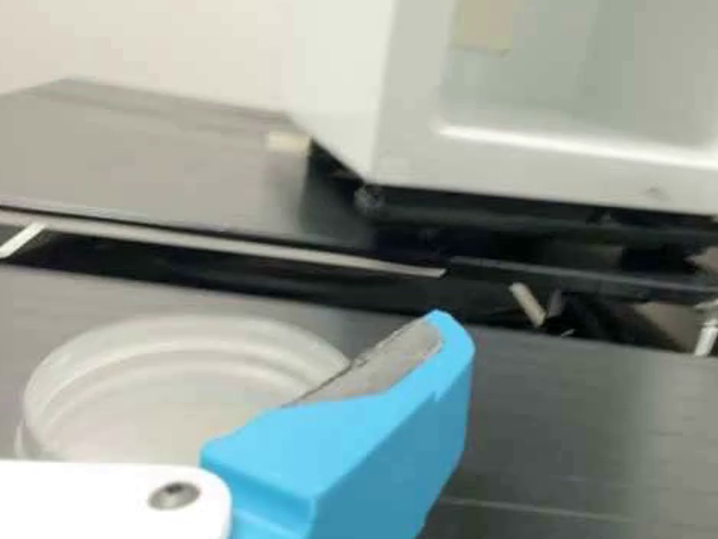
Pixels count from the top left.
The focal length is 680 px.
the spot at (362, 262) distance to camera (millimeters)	397
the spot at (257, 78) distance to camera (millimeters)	880
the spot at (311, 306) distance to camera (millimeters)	315
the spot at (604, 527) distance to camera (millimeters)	195
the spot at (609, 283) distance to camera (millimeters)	413
